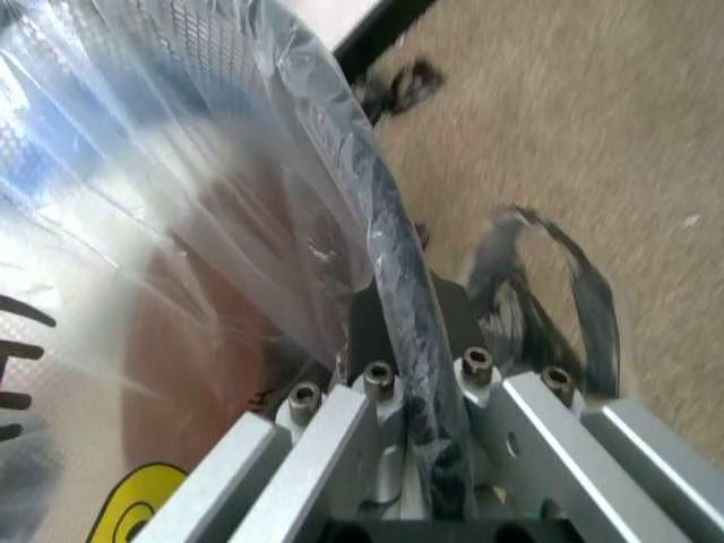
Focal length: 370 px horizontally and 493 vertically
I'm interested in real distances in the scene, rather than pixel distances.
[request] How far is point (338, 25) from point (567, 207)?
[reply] 28.7 centimetres
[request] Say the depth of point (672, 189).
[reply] 30.4 centimetres
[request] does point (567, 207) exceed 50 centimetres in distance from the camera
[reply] no
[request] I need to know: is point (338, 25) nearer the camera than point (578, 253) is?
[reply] no
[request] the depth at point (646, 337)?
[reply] 30.1 centimetres
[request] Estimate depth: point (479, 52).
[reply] 40.3 centimetres
